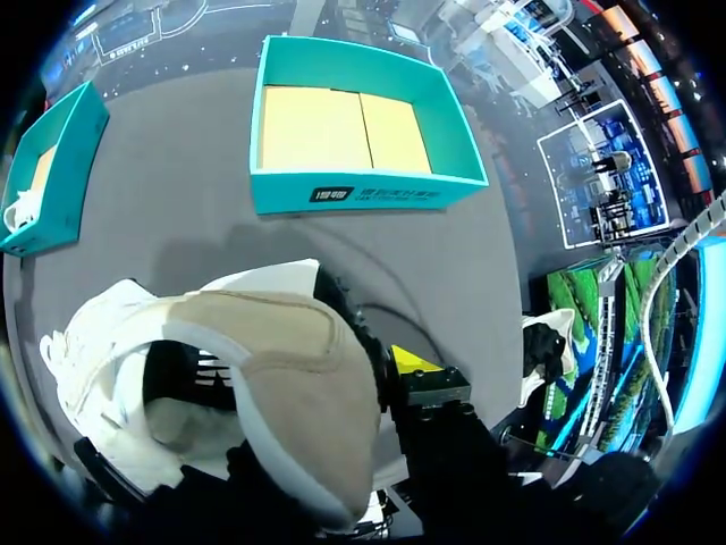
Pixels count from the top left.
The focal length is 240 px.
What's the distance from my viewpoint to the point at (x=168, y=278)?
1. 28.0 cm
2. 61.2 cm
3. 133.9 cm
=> 1.
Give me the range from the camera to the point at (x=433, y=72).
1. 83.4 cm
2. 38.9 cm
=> 2.
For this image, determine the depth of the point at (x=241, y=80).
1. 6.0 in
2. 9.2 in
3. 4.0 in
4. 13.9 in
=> 4.
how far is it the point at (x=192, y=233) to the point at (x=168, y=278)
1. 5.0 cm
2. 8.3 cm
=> 2.
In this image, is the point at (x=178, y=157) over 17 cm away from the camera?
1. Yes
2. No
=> 1.
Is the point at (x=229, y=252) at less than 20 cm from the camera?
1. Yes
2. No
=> 2.
